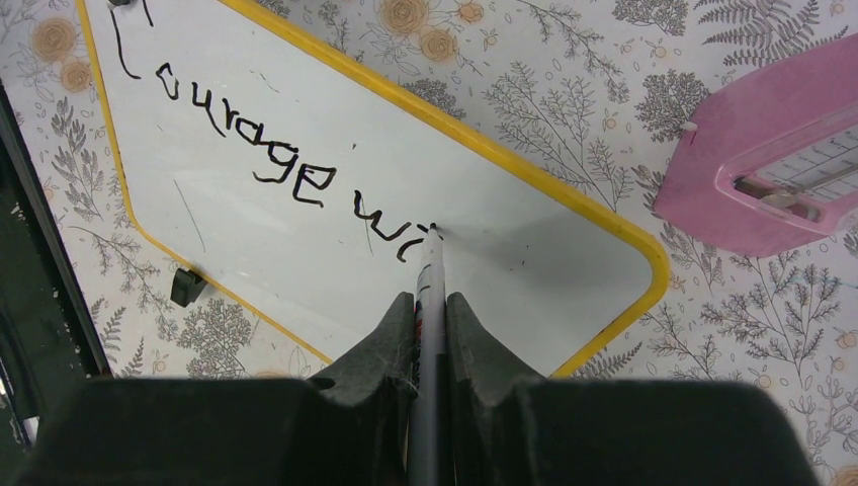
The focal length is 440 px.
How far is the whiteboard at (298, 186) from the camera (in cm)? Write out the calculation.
Actual size ≈ 29.2 cm
Edge pixels: (97, 69), (588, 354)
Size in pixels = √((588 − 97)² + (354 − 69)²) = 568 px
Distance = focal length × actual size / size in pixels = 440 × 29.2 / 568 = 22.6 cm
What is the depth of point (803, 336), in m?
0.322
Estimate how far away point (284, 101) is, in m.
0.190
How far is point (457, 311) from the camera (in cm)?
12.3
